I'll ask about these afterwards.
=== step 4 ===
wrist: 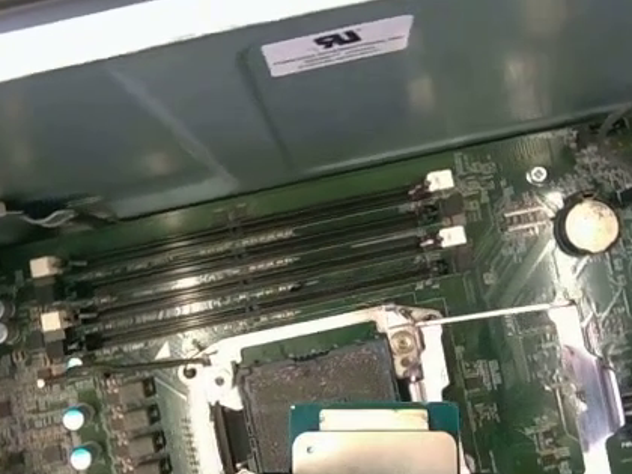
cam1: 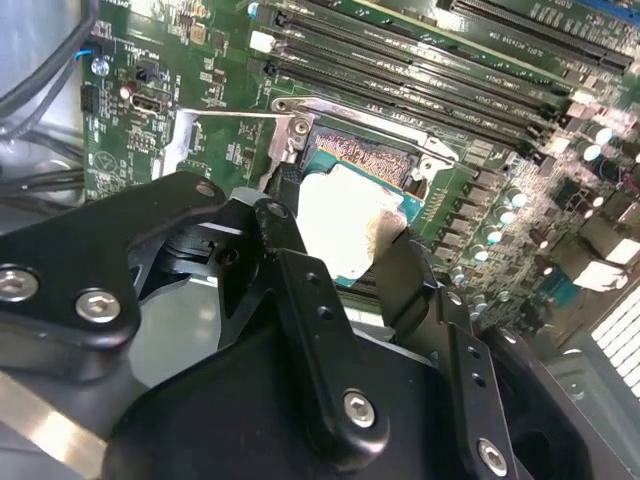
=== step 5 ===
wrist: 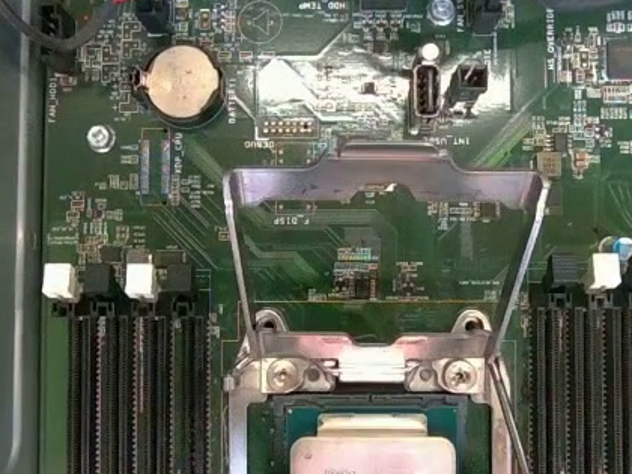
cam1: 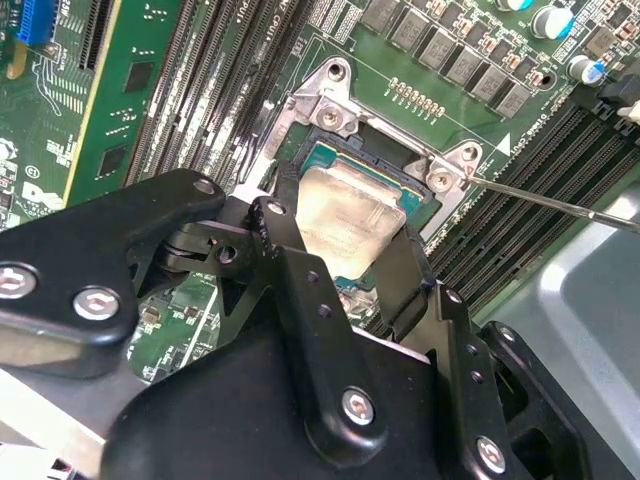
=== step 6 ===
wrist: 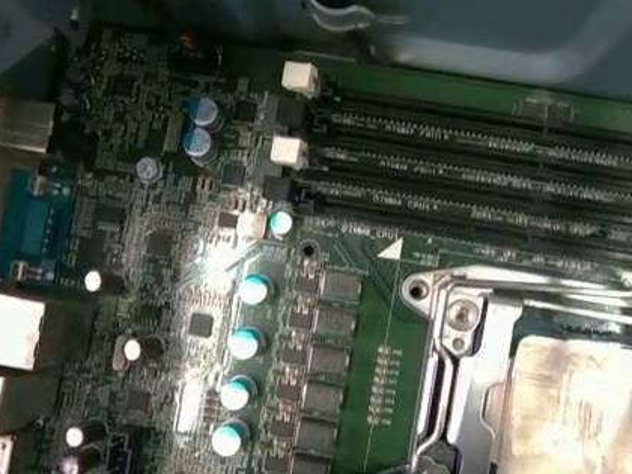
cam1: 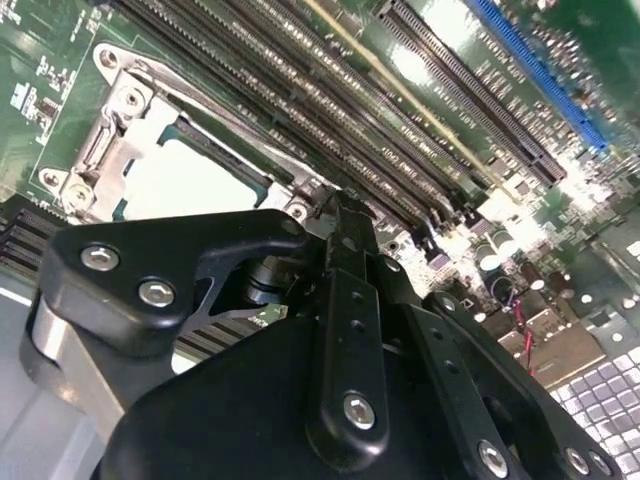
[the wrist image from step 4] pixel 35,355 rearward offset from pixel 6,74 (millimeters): 147
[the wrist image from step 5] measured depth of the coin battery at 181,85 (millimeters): 164
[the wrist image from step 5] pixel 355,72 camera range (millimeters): 168
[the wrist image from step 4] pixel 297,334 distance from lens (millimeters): 227
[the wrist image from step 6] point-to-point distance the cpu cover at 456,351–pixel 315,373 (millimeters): 39
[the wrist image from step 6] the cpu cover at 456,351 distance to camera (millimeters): 161
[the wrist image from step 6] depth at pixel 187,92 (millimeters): 179
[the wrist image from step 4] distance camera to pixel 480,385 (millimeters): 222
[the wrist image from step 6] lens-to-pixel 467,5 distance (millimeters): 145
